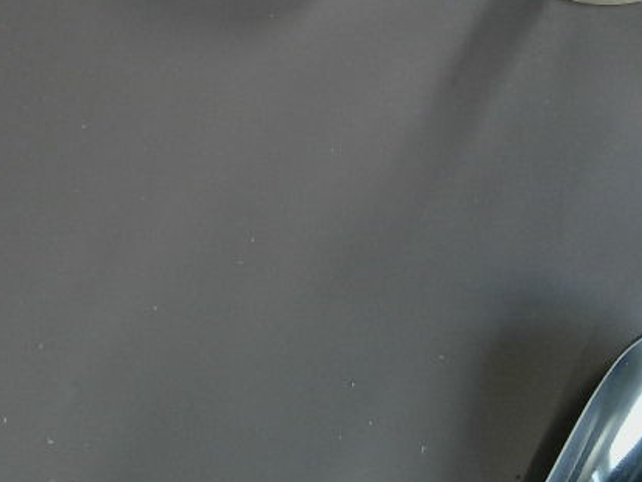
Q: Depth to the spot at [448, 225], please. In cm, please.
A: I'd say 34.6cm.
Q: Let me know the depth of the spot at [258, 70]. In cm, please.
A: Approximately 35.8cm.
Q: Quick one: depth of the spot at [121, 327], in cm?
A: About 34.1cm.
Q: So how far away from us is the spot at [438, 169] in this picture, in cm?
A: It's about 35.0cm away.
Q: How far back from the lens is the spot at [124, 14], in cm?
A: Estimated at 36.4cm.
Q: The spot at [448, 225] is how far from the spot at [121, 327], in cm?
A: It's about 16.0cm.
